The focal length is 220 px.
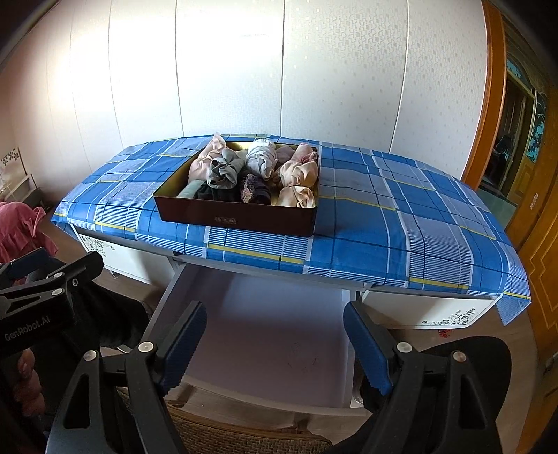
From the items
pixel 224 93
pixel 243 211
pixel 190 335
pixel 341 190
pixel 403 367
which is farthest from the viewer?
pixel 224 93

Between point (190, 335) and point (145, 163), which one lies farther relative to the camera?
point (145, 163)

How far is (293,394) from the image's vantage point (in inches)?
14.90

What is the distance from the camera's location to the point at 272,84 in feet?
1.898

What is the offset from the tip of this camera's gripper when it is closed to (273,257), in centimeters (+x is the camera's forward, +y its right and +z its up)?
(21.2, -0.2, 1.3)

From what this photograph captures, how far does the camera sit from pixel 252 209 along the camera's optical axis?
1.023 ft

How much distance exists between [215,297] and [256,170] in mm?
348

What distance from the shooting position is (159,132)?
74.6 centimetres

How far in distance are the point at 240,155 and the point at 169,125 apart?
536 mm

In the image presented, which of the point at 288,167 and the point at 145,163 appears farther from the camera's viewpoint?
the point at 145,163

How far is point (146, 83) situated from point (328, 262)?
95.9cm

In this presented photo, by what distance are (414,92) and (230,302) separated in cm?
89.5

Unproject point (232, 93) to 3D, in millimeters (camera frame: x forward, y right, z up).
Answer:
(615, -145, 528)

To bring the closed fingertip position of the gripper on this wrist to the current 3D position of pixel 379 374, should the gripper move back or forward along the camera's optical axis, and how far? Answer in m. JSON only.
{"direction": "back", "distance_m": 0.061}

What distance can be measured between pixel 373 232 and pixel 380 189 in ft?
0.563

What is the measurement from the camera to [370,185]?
0.464 metres

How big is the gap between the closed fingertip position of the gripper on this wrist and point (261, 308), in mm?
427

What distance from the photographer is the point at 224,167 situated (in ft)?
1.126

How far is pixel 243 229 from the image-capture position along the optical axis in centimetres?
34.4

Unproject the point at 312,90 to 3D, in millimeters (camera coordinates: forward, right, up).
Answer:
(571, 127, 503)

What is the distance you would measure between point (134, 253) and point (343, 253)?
0.565 metres

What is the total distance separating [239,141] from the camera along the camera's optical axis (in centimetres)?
51.3

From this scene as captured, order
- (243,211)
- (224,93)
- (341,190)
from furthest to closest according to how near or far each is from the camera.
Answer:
1. (224,93)
2. (341,190)
3. (243,211)

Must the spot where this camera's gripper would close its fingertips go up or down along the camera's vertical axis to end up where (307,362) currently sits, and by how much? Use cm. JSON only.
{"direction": "down", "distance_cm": 23.7}

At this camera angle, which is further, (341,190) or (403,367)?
(341,190)

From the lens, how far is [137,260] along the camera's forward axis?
0.560 metres

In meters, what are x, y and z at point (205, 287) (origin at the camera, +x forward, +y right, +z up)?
(0.571, -0.191, -0.126)
